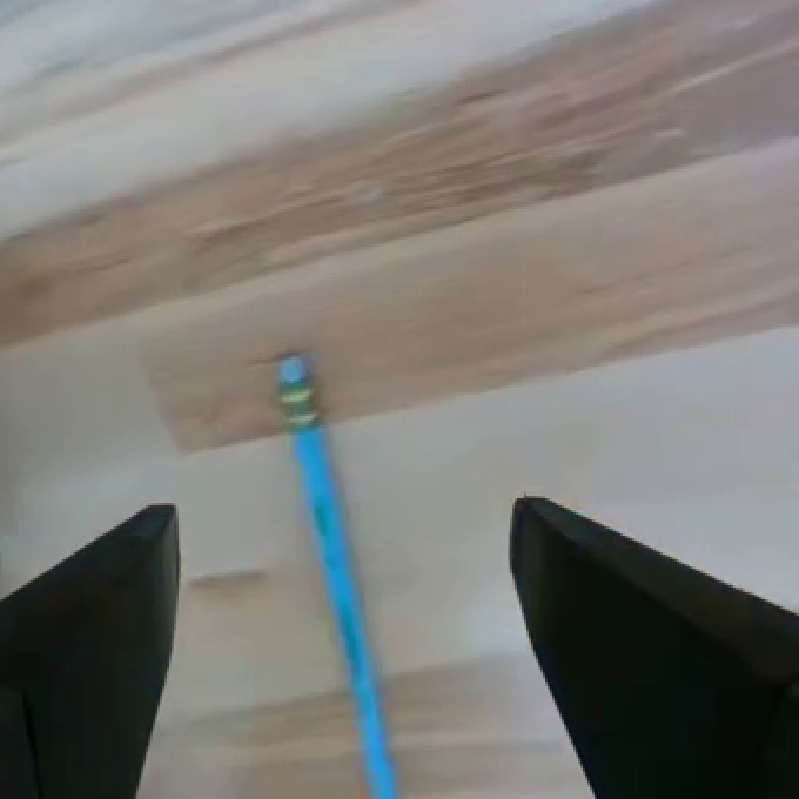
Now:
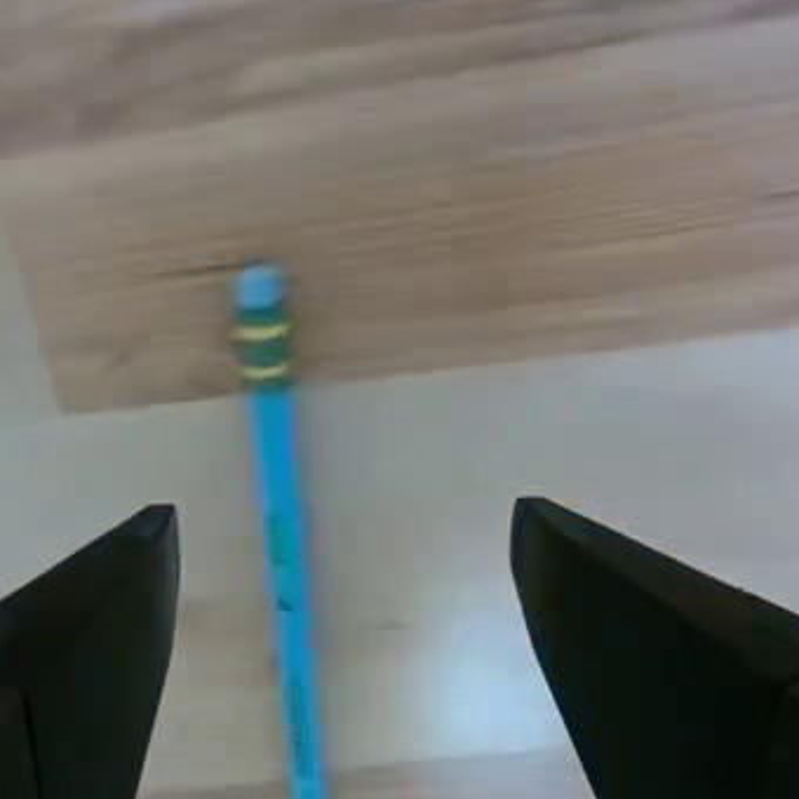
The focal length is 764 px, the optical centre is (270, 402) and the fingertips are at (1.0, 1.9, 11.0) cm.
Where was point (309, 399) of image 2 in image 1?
[331, 432]
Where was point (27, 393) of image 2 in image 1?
[155, 443]
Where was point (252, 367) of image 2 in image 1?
[294, 417]
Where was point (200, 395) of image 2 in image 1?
[264, 435]
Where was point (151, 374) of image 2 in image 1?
[232, 425]
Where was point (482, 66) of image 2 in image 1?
[405, 236]
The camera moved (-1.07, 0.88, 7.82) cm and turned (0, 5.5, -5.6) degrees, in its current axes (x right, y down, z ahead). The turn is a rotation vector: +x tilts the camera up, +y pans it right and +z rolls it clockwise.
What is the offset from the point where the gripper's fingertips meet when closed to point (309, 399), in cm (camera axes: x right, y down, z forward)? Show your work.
Same point in image 1: (331, 432)
Lens distortion: small
Corrected for the turn = (331, 432) rotated by (0, -5.5, 5.6) degrees = (254, 434)
Parallax in x = 254 - 309 = -55 px
Pixels from centre = 254 - 270 = -16 px
Depth = (focal length × move right - pixels from centre × move ahead) / parallax = (764 × (-1.07) - (-16) × 7.82) / (-55) = (-817.48 - (-125.12)) / (-55) = -692.36 / (-55) = 12.6 cm
Right of the camera = (x - centre x) × depth / focal length = (309 - 270) × 12.6 / 764 = 0.6 cm
Down from the camera = (y - centre y) × depth / focal length = (399 - 402) × 12.6 / 764 = 0.0 cm
Offset = (right, down, depth) - fingertips = (0.6, 0.0, 12.6) - (1.0, 1.9, 11.0) = (-0.4, -1.9, 1.6) cm
Between the fingers? no
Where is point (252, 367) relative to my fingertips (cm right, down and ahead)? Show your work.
Same point in image 1: (294, 417)
Lens distortion: small
Corrected for the turn = (294, 417) rotated by (0, -5.5, 5.6) degrees = (219, 416)
Parallax in y = 416 - 367 = 49 px
Pixels from centre = 416 - 402 = 14 px
Depth = (focal length × move down - pixels from centre × move ahead) / parallax = (764 × 0.88 - 14 × 7.82) / 49 = (672.32 - 109.48) / 49 = 562.84 / 49 = 11.5 cm
Right of the camera = (x - centre x) × depth / focal length = (252 - 270) × 11.5 / 764 = -0.3 cm
Down from the camera = (y - centre y) × depth / focal length = (367 - 402) × 11.5 / 764 = -0.5 cm
Offset = (right, down, depth) - fingertips = (-0.3, -0.5, 11.5) - (1.0, 1.9, 11.0) = (-1.3, -2.4, 0.5) cm
Between the fingers? no
